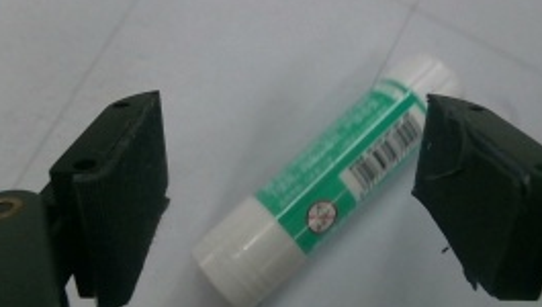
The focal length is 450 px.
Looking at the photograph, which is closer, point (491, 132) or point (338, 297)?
point (491, 132)

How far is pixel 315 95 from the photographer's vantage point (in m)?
0.161

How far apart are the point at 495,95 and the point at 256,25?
91mm

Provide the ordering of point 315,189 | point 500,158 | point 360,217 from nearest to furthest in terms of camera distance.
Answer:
point 500,158, point 315,189, point 360,217

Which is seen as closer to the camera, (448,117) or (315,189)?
(448,117)

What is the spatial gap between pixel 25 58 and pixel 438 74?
144 millimetres

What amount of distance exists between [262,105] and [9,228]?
0.338 ft

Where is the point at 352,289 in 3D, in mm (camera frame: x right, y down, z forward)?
(27, 46, 148)

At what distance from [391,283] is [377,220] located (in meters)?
0.022

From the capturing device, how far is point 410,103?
0.136 metres

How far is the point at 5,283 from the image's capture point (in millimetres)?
59

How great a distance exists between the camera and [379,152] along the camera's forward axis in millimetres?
135

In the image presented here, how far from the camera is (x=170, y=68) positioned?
16.2 centimetres

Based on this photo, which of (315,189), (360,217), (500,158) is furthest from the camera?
(360,217)

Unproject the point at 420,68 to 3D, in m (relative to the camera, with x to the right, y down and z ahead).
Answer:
(0.046, -0.026, 0.139)

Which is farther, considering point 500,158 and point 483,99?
point 483,99

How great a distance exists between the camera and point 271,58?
163mm

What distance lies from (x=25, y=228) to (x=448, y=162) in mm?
84

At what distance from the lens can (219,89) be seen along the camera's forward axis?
0.161m

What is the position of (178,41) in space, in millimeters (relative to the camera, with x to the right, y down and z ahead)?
(-34, -41, 164)

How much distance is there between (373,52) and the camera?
0.540 ft

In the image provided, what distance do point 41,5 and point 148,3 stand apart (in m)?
0.040

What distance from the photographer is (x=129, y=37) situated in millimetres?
164
